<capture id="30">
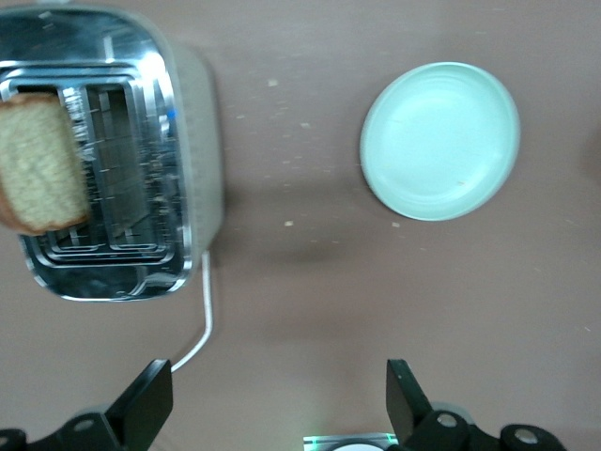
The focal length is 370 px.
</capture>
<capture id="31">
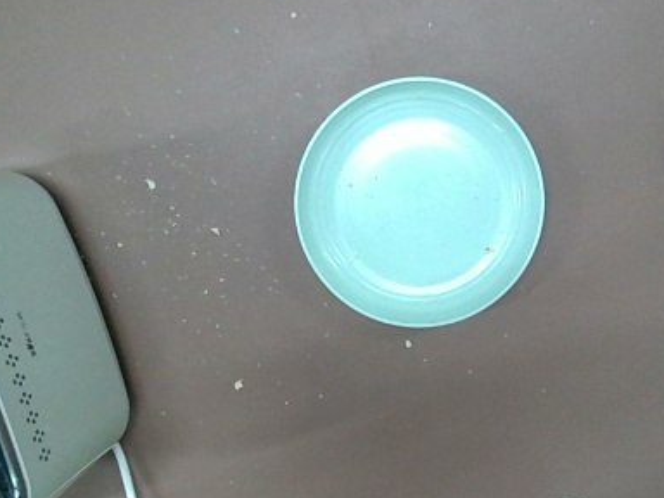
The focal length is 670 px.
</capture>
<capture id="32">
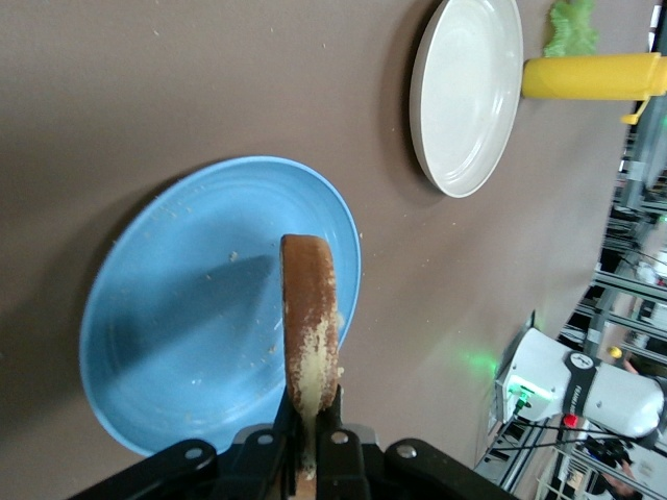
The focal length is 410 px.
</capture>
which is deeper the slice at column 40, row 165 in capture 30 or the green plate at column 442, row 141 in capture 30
the green plate

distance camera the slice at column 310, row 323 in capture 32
5 in

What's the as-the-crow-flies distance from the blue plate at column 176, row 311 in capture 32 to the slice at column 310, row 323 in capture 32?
5 in

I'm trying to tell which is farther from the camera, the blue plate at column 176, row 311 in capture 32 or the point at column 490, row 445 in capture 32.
the point at column 490, row 445 in capture 32

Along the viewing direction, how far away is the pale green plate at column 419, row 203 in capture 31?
21 in

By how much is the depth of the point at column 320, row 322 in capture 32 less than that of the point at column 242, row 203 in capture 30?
14 in

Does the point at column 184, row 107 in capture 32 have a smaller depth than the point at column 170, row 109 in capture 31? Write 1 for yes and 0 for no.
1

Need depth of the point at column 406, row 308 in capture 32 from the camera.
18 in

